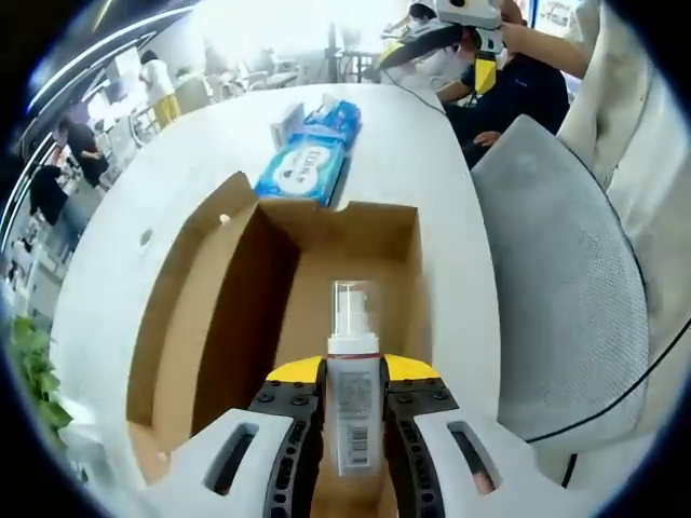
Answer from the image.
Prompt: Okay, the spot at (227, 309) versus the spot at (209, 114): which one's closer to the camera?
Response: spot at (227, 309)

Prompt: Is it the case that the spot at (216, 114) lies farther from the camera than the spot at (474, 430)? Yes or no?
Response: yes

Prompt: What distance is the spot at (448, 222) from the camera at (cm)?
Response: 29.7

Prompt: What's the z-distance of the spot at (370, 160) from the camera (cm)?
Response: 37.3

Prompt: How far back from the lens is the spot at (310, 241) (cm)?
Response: 25.4

